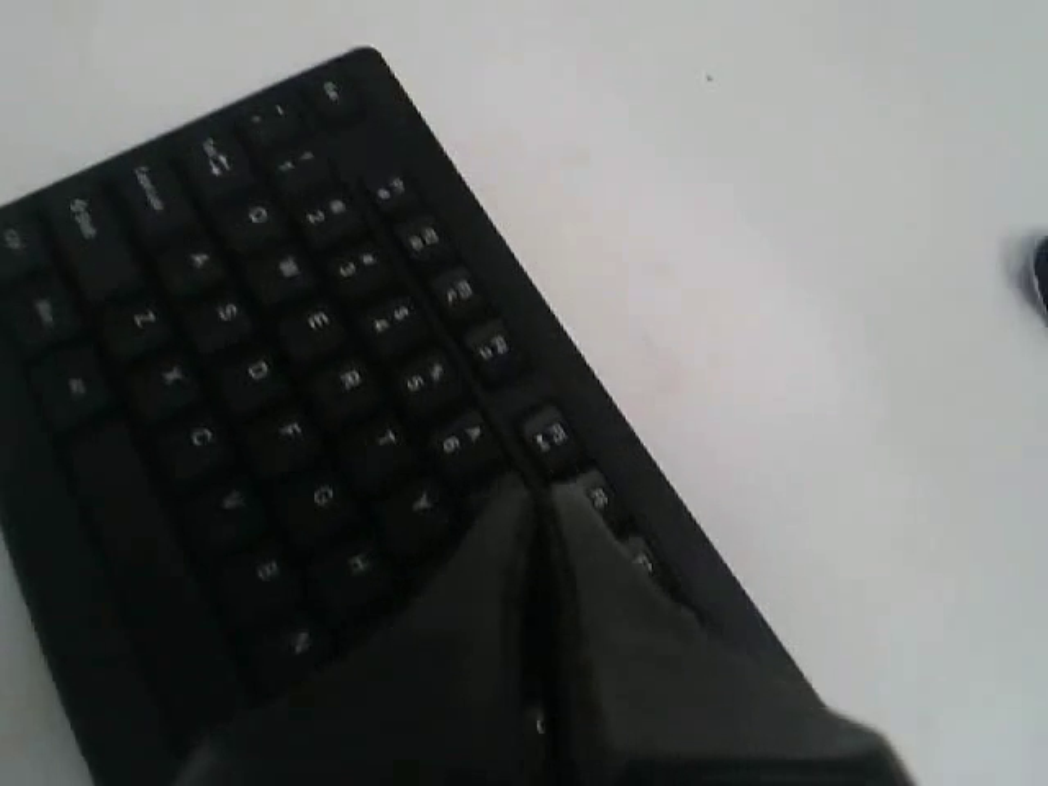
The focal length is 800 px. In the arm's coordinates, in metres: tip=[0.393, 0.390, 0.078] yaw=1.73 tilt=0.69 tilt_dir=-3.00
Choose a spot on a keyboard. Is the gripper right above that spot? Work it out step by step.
Keyboard: at (248, 377)
Going straight down, the gripper lands at: (515, 607)
Offset right in the image ≈ -0.069 m
Offset up in the image ≈ 0.054 m
Image right, in the arm's axes = (cos(yaw), sin(yaw)) = (cos(1.73), sin(1.73)) = (-0.159, 0.987)
Image up, in the arm's axes = (-sin(yaw), cos(yaw)) = (-0.987, -0.159)
Move = offset right × image right + offset up × image up = -0.069 × (-0.159, 0.987) + 0.054 × (-0.987, -0.159) = (-0.042, -0.077) m
Goal = tip + move = (0.393, 0.390) + (-0.042, -0.077) = (0.351, 0.313) m
Distance to move = √((-0.042)² + (-0.077)²) = 0.088 m
Lined up (within 0.02 m)? 0.088 ≥ 0.02, so no
